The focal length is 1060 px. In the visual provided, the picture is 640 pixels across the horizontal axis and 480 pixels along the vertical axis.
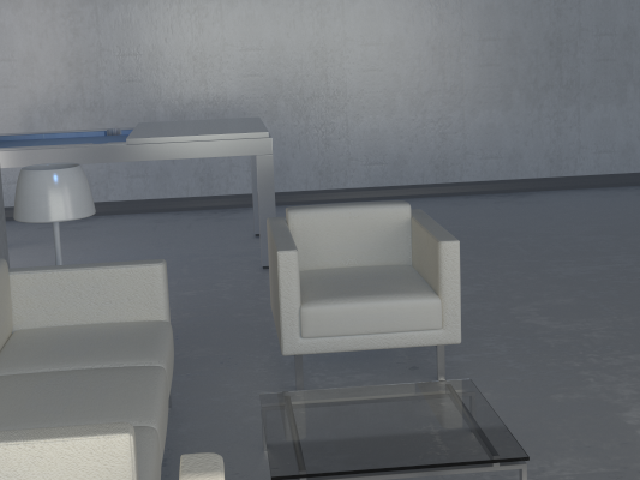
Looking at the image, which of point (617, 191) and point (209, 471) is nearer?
point (209, 471)

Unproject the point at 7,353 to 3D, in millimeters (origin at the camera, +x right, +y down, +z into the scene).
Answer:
(-1109, 403, 3783)

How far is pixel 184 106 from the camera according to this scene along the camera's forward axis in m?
8.76

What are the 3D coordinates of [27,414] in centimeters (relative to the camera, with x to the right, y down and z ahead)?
(-87, 52, 316)

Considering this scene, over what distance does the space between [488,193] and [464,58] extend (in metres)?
1.18

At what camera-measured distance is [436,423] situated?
348cm

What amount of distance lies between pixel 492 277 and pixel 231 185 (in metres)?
3.31

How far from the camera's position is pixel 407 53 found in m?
8.86

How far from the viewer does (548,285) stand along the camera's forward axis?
597cm

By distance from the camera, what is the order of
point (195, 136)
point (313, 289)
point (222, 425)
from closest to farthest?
point (222, 425) < point (313, 289) < point (195, 136)

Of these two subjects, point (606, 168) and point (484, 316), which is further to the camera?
point (606, 168)

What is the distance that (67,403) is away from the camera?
323 centimetres

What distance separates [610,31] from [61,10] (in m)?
4.56

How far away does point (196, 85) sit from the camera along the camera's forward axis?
873 cm

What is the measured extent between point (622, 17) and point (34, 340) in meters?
6.61

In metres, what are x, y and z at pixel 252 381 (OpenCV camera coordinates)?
(-0.29, 0.60, 4.55)

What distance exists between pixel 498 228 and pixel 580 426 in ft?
12.5

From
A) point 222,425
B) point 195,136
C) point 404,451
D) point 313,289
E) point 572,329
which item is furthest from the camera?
point 195,136

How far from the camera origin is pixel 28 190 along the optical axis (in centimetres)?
446

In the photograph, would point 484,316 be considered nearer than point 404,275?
No

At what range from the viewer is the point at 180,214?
877 cm

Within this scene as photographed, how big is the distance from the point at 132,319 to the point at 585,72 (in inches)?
235

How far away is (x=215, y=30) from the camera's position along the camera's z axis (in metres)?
8.67
